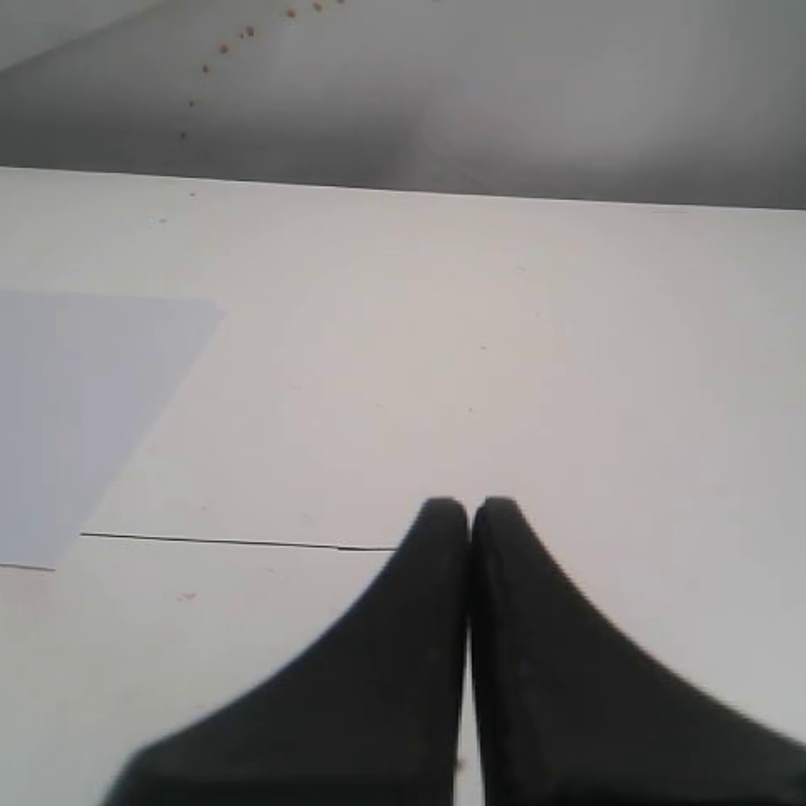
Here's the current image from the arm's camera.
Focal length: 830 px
How far must the jaws travel forward to reach the level of the paper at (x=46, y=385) in cm? Answer in a sentence. The approach depth from the fingertips to the paper is about 30.8 cm.
Side of the paper with respect to the end effector: left or right? Answer in a sentence. The paper lies to the gripper's left.
